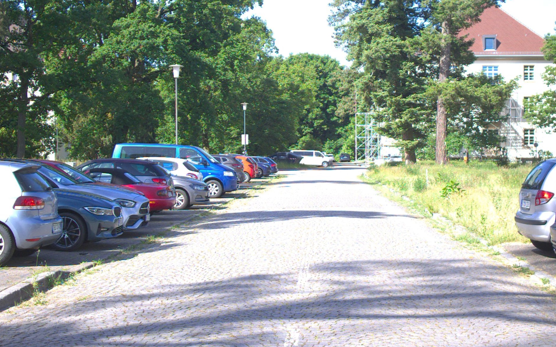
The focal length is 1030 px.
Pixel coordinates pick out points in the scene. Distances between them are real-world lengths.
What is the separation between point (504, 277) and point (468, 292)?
1896 mm

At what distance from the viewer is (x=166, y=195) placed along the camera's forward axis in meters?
24.1

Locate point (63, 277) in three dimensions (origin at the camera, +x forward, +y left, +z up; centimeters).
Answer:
(1266, 264, -127)

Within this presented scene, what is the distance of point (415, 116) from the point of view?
3013 inches

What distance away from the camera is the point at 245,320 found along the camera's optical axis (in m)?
9.60

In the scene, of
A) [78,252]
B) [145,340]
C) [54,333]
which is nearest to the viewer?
[145,340]

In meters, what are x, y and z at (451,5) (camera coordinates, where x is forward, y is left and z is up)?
(72.76, -12.28, 11.80)

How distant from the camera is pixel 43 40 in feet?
253

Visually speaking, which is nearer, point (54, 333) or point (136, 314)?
point (54, 333)

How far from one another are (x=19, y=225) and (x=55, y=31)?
63.9m

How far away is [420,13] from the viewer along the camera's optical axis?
78038 mm

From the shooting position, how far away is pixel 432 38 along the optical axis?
73.9 metres

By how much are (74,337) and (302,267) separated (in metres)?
5.54

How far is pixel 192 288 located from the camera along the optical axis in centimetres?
1208

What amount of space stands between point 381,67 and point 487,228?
60228 mm

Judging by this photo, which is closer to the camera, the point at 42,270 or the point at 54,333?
the point at 54,333

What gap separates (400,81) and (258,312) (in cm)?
6834

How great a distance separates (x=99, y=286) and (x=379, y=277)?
3.50 metres

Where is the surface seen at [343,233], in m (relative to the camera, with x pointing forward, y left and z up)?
(19.65, -1.25, -1.14)

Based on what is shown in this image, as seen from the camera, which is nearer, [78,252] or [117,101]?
[78,252]

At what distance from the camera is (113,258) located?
51.5ft

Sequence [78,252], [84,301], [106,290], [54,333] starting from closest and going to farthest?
[54,333], [84,301], [106,290], [78,252]

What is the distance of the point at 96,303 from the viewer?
11051 mm
